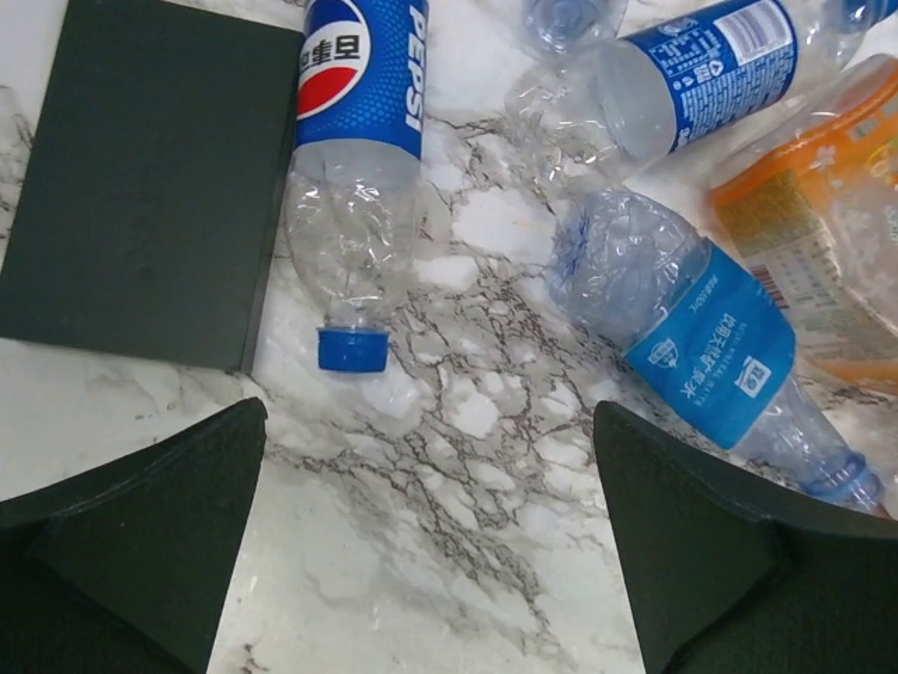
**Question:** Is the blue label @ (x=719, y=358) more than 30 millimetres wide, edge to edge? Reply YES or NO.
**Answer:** YES

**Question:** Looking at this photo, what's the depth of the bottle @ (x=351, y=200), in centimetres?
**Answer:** 22.2

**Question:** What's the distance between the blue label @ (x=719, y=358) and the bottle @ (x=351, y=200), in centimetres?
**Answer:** 17.4

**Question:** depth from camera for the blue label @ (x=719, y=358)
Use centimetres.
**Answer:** 24.5

